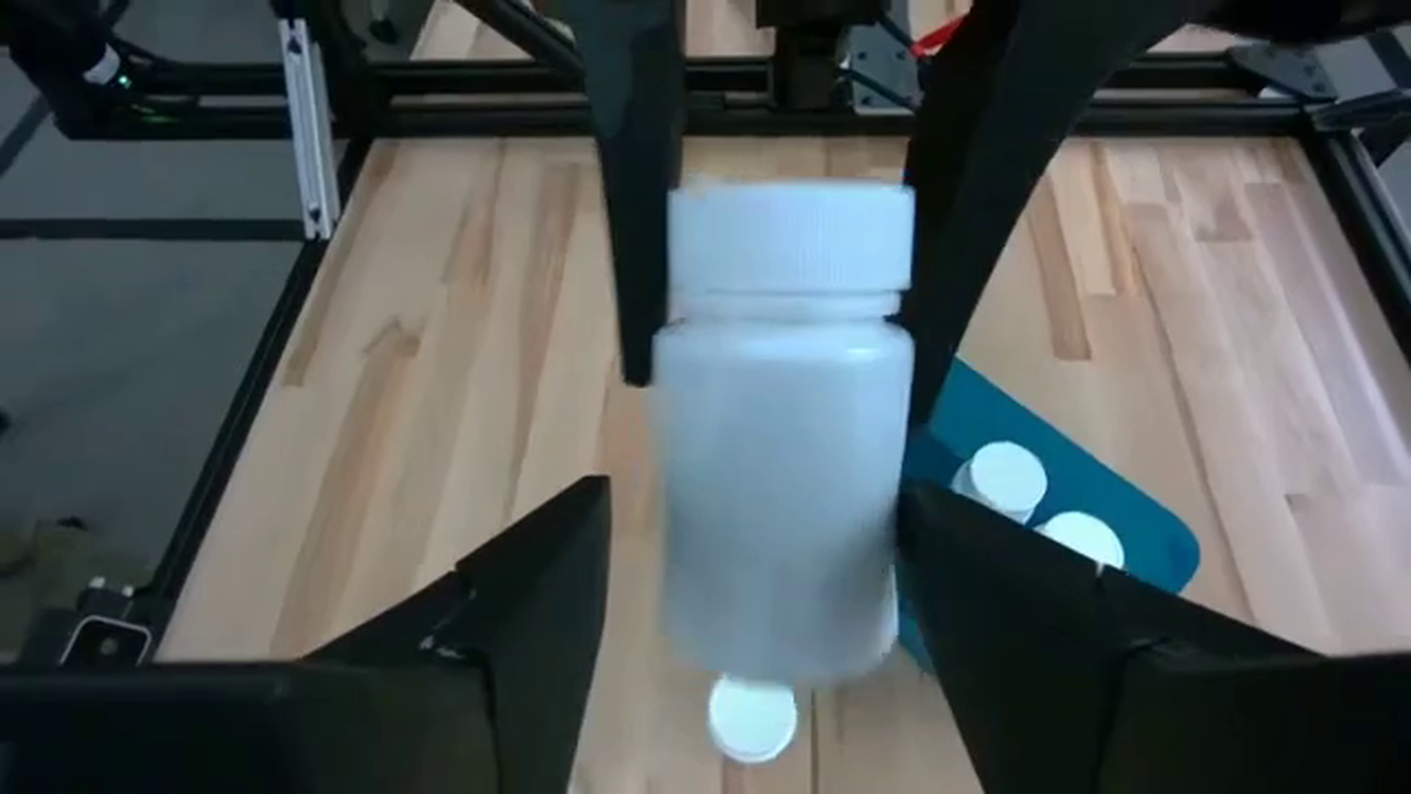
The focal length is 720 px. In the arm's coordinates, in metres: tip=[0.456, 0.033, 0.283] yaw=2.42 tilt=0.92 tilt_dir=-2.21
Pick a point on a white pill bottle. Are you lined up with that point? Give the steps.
White pill bottle: pixel (781, 376)
Going straight down, the gripper lands at: (771, 515)
Gap right in the picture ≈ 0.003 m
Gap up in the picture ≈ 0.007 m
Picture right, in the arm's axes = (cos(yaw), sin(yaw)) = (cos(2.42), sin(2.42)) = (-0.751, 0.661)
Picture up, in the arm's axes = (-sin(yaw), cos(yaw)) = (-0.661, -0.751)
Move = gap right × picture right + gap up × picture up = 0.003 × (-0.751, 0.661) + 0.007 × (-0.661, -0.751) = (-0.007, -0.003) m
New position = tip + move = (0.456, 0.033) + (-0.007, -0.003) = (0.449, 0.030) m
Length of the move = √((-0.007)² + (-0.003)²) = 0.008 m
Lined up (within 0.02 m)? 0.008 < 0.02, so yes
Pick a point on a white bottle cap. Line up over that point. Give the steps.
White bottle cap: pixel (752, 706)
Going straight down, the gripper lands at: (771, 515)
Gap right in the picture ≈ -0.015 m
Gap up in the picture ≈ 0.005 m, ignoring height (the point only appears below the landing spot because of the viewpoint)
Picture right, in the arm's axes = (cos(yaw), sin(yaw)) = (cos(2.42), sin(2.42)) = (-0.751, 0.661)
Picture up, in the arm's axes = (-sin(yaw), cos(yaw)) = (-0.661, -0.751)
Move = gap right × picture right + gap up × picture up = -0.015 × (-0.751, 0.661) + 0.005 × (-0.661, -0.751) = (0.008, -0.014) m
New position = tip + move = (0.456, 0.033) + (0.008, -0.014) = (0.464, 0.019) m
Length of the move = √(0.008² + (-0.014)²) = 0.016 m
Lined up to begin with (within 0.02 m)? 0.016 < 0.02, so yes
